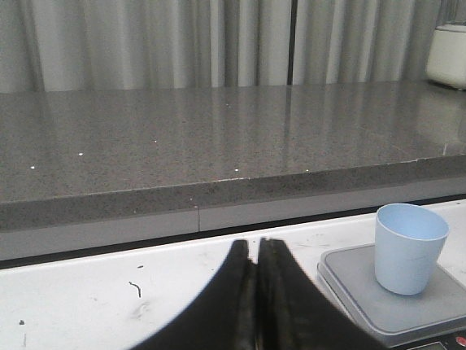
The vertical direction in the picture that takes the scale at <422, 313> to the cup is up.
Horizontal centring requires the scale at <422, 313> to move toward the left.
